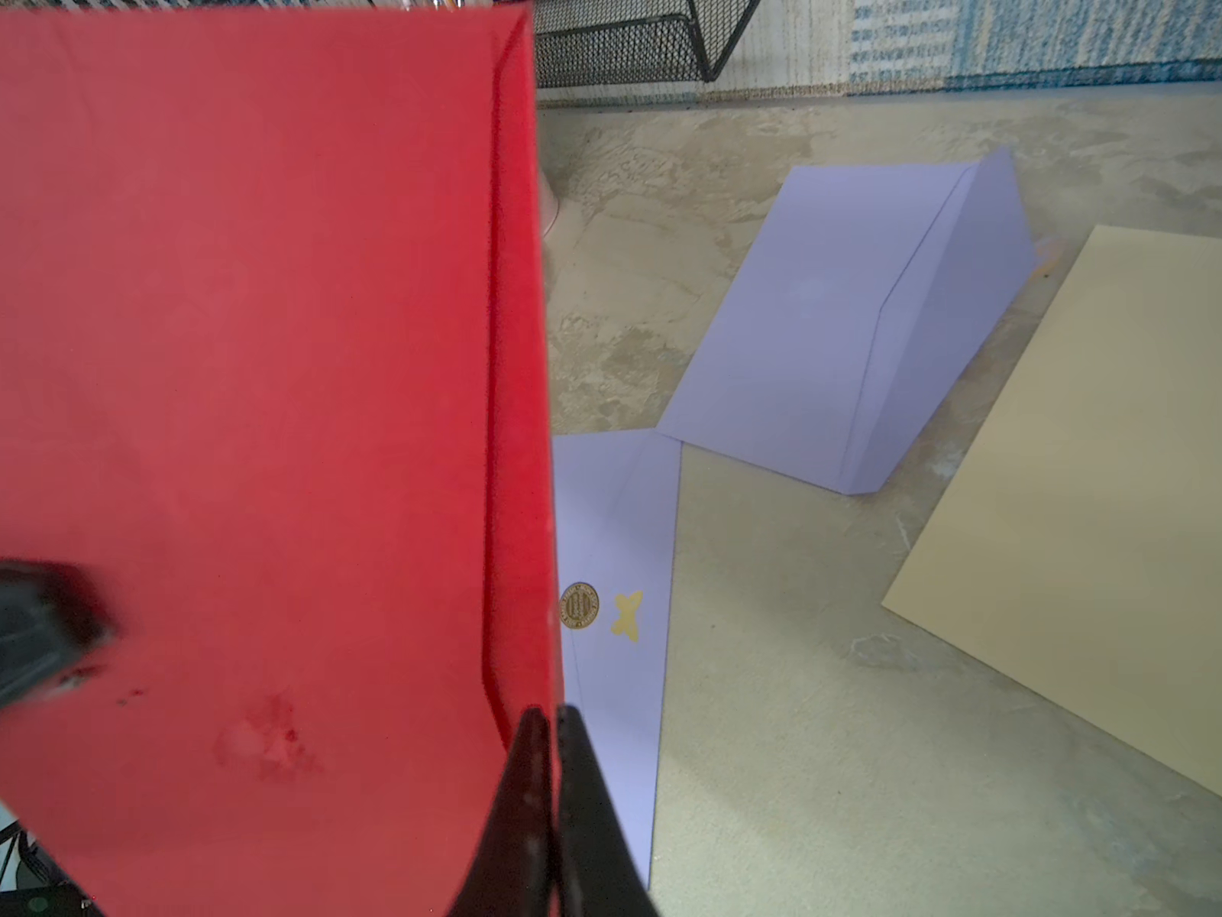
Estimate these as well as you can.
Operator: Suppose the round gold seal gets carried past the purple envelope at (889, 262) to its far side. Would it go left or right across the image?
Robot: Right.
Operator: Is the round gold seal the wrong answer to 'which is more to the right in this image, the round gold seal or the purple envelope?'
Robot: Yes.
